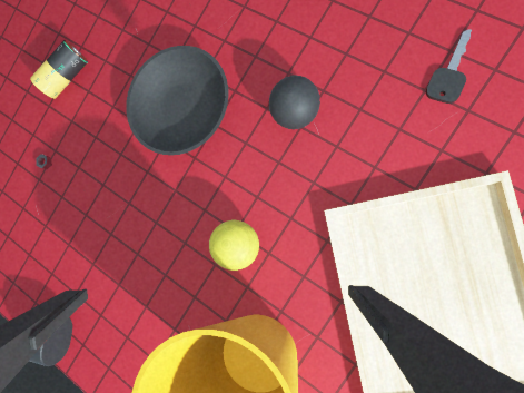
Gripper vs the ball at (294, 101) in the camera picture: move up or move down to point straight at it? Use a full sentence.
Going by the hand-eye camera, the hand must shift toward the ball at (294, 101) up.
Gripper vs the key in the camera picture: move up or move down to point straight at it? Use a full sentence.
Going by the hand-eye camera, the hand must shift toward the key up.
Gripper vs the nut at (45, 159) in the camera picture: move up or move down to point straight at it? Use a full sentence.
Going by the hand-eye camera, the hand must shift toward the nut at (45, 159) up.
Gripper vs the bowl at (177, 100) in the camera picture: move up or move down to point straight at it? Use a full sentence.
Going by the hand-eye camera, the hand must shift toward the bowl up.
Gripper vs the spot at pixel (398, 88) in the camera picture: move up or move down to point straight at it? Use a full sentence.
Going by the hand-eye camera, the hand must shift toward the spot at pixel (398, 88) up.
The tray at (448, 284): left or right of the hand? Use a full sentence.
Relative to the gripper, the tray is on the right.
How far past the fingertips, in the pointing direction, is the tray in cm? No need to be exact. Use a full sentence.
The tray lies ahead of the gripper tips, along the gripper axis, by 10 cm.
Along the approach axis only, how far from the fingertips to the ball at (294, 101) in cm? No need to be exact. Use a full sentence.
Along the tool axis, the ball at (294, 101) sits beyond the tool tip by 13 cm.
